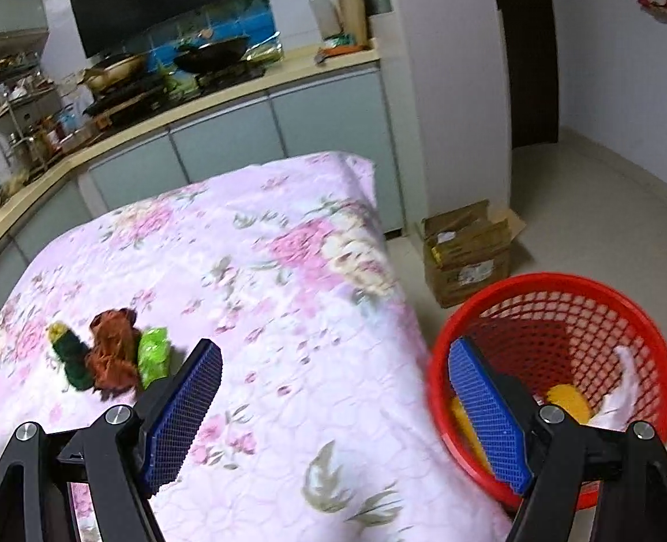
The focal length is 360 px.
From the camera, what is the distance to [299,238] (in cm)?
37.7

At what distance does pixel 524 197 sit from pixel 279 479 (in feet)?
5.611

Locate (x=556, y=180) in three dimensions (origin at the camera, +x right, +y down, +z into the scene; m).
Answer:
(1.182, -0.462, 1.568)

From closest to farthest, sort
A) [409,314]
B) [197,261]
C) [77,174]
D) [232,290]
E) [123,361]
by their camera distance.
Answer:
[123,361] < [409,314] < [232,290] < [197,261] < [77,174]

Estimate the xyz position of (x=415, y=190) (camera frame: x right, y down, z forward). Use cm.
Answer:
(27.7, -27.0, 116.1)

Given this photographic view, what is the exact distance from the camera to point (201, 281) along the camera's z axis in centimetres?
36.3

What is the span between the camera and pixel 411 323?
0.294 m

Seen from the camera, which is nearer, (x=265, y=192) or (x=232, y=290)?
(x=232, y=290)

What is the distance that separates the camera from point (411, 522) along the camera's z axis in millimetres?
153

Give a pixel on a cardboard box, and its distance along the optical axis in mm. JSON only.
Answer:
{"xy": [471, 249], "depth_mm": 1020}

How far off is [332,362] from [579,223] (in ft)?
4.975

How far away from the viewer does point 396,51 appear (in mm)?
848

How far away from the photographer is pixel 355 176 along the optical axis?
1.784 feet

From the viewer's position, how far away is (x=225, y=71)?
120.0 centimetres

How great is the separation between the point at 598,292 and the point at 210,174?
3.894ft

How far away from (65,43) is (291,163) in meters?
1.632

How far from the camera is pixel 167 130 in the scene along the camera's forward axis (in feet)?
3.425

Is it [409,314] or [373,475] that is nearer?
[373,475]

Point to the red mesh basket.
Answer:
(558, 280)
